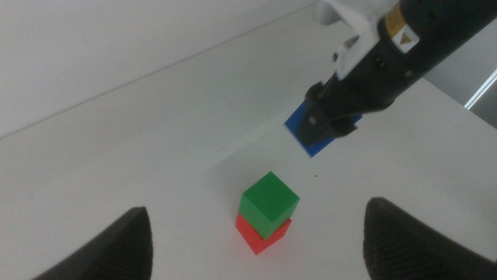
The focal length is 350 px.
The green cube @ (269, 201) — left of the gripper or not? nope
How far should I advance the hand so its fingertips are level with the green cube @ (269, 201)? Estimated 25.0 centimeters.
